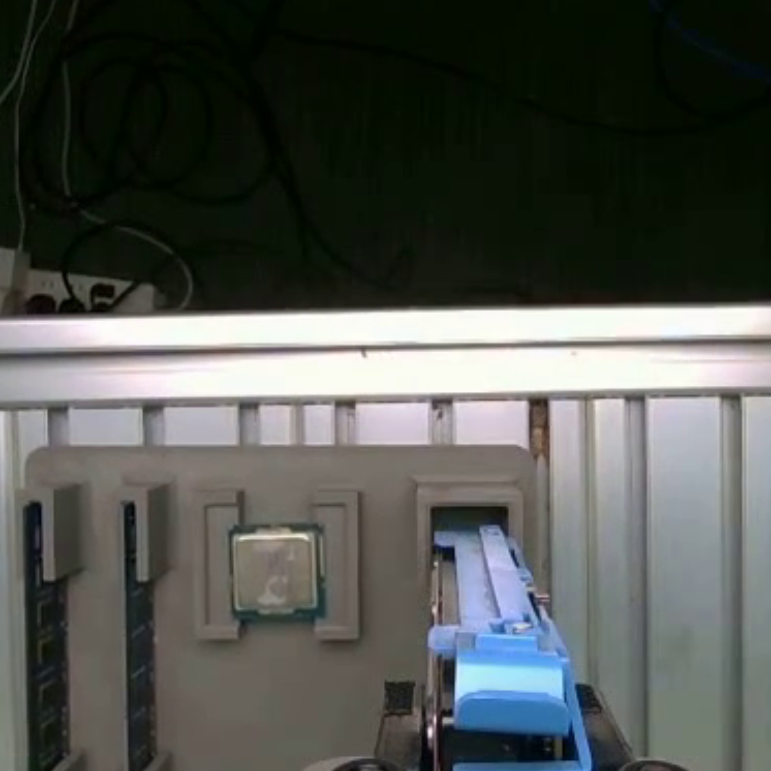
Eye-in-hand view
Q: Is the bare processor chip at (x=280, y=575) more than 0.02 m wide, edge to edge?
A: Yes.
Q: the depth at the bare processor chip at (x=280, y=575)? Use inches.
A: Roughly 12.5 in.
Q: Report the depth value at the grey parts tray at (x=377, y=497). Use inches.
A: Roughly 13.0 in.
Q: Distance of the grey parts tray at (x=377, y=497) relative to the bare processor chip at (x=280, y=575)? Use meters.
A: Roughly 0.048 m.
